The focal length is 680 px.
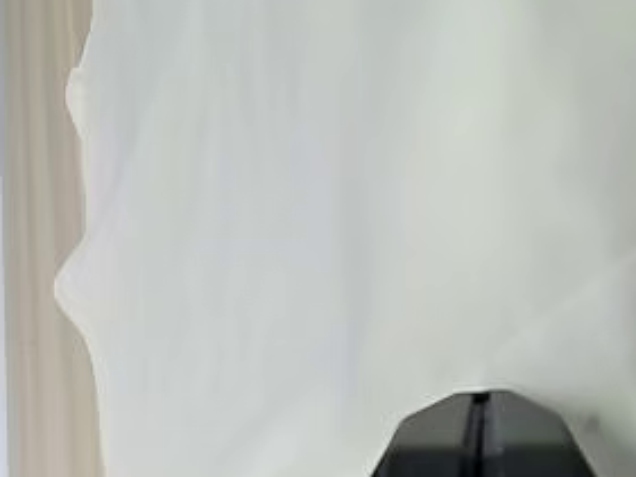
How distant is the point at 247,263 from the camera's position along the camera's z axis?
0.192 metres

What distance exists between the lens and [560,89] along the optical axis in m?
0.096

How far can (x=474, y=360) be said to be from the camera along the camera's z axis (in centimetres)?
10.4

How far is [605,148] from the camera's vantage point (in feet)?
0.291

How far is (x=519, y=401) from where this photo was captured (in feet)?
0.249

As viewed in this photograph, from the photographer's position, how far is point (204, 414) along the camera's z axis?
233mm

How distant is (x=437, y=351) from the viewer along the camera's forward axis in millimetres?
112

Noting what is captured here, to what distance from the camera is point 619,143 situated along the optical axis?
0.087 meters

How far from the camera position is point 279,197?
0.176m
